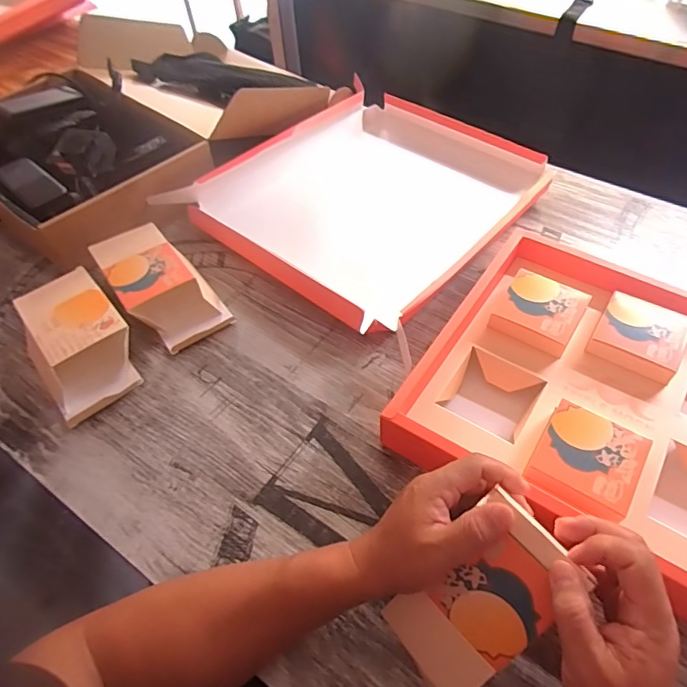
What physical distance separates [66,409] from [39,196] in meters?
0.365

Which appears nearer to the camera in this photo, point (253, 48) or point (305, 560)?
point (305, 560)

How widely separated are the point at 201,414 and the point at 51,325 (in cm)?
20.0

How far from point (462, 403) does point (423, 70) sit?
1850mm

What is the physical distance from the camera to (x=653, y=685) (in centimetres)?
25.8

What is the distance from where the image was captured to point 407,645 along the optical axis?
14.56 inches

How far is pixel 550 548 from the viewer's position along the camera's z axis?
12.18 inches

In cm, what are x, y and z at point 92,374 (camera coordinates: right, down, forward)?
(-27.2, 3.6, 54.8)

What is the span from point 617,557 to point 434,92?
2053mm

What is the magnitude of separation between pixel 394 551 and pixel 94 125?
2.711ft

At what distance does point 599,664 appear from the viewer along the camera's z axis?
26.4 centimetres

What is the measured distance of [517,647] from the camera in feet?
1.046

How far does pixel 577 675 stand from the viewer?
27.1 centimetres

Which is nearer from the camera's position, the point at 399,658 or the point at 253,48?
the point at 399,658

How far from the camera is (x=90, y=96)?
85.2 centimetres

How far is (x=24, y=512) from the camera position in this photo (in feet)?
4.010

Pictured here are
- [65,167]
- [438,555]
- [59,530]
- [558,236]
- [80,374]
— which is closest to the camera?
[438,555]

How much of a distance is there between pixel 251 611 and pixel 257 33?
1664mm

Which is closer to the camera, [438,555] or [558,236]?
[438,555]

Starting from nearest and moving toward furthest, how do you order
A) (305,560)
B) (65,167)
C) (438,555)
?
(438,555) < (305,560) < (65,167)

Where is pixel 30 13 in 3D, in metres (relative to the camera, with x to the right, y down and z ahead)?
(-0.686, -0.724, 1.149)

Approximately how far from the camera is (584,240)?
66.8cm

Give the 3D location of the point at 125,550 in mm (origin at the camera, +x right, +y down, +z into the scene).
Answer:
(-196, 189, 445)
